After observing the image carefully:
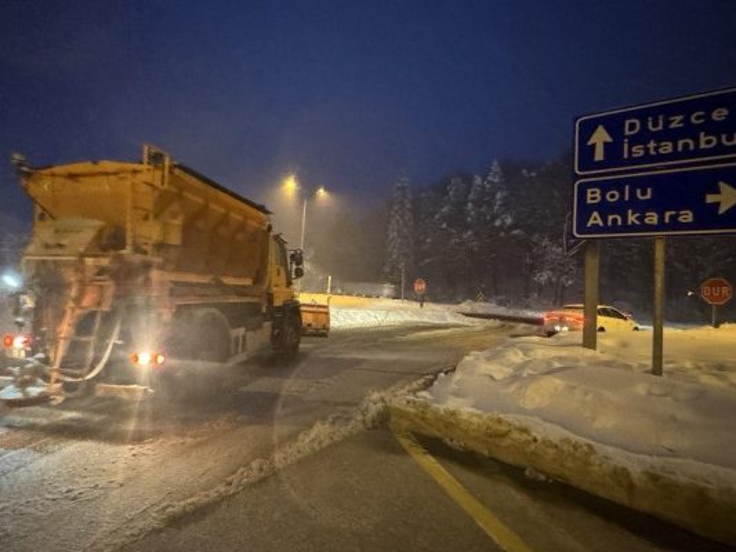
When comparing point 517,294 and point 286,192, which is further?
point 517,294

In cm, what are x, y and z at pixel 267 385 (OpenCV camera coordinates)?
(-176, 191, 993)

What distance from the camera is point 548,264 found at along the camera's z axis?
67206mm

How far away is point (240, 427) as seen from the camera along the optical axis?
685cm

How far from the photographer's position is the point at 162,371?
333 inches

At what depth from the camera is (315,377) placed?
11.0 m

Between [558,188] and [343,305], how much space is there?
44.4m

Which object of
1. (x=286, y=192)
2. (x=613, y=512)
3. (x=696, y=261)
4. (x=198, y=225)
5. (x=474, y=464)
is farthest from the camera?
(x=696, y=261)

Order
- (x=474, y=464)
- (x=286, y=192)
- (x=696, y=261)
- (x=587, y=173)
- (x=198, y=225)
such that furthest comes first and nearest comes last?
(x=696, y=261) > (x=286, y=192) > (x=198, y=225) > (x=587, y=173) > (x=474, y=464)

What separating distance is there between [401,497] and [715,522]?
213 cm

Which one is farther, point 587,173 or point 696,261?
point 696,261

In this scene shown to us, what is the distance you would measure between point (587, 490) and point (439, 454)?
1468 millimetres

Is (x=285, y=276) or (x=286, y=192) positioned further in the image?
(x=286, y=192)

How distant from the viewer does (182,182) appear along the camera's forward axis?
8.76 metres

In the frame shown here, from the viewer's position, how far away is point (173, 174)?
8435 mm

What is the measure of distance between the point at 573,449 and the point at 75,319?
6138 millimetres

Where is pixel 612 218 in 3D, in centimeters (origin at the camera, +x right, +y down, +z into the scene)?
(309, -73, 759)

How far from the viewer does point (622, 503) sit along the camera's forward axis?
180 inches

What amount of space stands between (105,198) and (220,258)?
2.69 m

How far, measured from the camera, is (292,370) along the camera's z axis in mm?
11933

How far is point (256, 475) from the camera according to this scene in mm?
4952

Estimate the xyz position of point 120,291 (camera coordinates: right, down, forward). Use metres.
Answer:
(-3.43, 0.22, 7.80)

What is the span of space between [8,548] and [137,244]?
5.12m
